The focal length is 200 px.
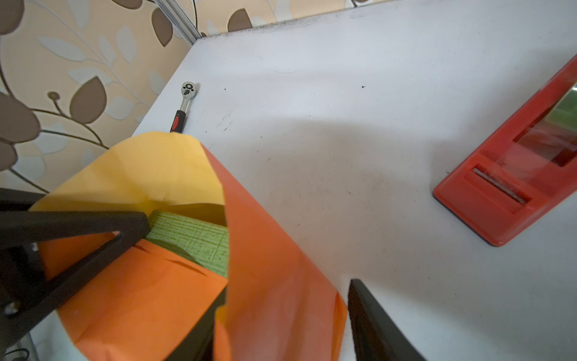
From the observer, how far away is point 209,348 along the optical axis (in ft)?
0.213

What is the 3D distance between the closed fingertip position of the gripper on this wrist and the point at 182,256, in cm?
7.6

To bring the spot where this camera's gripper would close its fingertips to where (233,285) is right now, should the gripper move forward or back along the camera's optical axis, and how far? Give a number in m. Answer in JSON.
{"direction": "back", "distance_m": 0.025}

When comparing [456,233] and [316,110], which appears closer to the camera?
[456,233]

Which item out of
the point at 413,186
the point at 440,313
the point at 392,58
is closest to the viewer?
the point at 440,313

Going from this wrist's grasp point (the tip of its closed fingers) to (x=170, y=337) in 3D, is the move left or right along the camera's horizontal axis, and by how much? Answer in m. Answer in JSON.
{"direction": "left", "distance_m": 0.064}

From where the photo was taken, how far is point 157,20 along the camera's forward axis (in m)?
0.572

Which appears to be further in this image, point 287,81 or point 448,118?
point 287,81

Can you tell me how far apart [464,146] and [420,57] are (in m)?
0.140

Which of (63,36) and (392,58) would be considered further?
(63,36)

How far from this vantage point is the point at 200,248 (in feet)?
0.407

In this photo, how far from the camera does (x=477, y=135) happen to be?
0.679ft

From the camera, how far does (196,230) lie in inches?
5.16

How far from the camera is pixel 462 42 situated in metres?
0.257

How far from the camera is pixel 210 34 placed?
2.054 ft

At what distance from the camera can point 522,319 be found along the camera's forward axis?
5.75 inches

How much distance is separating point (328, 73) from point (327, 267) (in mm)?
274

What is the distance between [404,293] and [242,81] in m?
0.423

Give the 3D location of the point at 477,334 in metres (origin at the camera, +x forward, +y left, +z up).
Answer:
(0.151, -0.137, -0.112)

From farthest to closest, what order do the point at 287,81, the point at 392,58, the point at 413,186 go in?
the point at 287,81, the point at 392,58, the point at 413,186

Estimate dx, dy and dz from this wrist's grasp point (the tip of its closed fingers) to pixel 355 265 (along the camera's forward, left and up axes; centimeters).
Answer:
(10.8, -6.1, -3.3)

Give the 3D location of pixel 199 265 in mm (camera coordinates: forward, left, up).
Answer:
(119, 57, -50)

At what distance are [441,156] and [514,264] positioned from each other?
0.335 ft

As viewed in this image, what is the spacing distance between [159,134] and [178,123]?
1.151 ft

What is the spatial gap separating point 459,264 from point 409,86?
0.657 ft

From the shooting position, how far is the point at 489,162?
0.135 m

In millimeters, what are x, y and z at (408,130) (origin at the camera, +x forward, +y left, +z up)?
(237, -133, 50)
